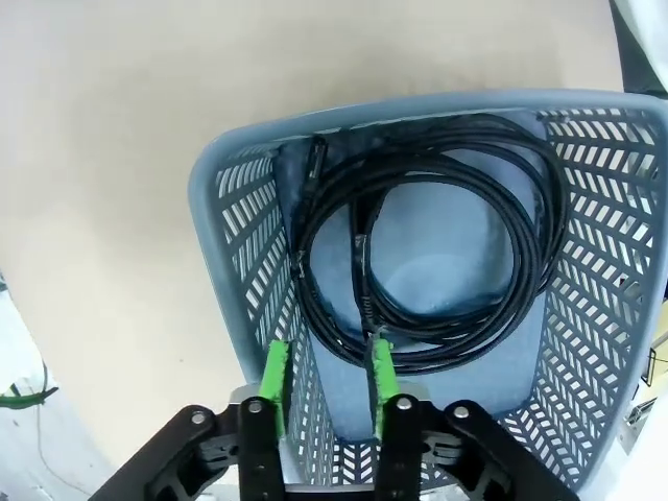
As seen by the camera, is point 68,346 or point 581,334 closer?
point 581,334

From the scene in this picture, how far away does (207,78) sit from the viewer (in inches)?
8.87

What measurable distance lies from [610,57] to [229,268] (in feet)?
1.042

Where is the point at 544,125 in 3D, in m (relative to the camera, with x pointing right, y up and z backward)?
(0.152, 0.096, -0.231)

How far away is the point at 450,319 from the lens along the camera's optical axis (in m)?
0.283

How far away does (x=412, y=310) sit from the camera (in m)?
0.286

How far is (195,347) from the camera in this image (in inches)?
11.93

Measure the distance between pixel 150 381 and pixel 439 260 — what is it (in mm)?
282

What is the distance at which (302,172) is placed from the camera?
0.801ft

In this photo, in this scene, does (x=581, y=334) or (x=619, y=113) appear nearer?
(x=619, y=113)

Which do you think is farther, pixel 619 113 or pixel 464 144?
pixel 464 144

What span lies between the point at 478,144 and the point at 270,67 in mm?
144

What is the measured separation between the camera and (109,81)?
0.725 feet

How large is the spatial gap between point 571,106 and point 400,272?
17.4 cm

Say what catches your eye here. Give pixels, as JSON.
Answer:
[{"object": "coiled cables", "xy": [458, 146]}]

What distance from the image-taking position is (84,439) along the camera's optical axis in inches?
61.54

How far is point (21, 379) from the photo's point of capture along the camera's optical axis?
1.489ft

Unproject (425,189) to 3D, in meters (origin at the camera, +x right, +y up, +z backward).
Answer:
(0.063, 0.048, -0.252)
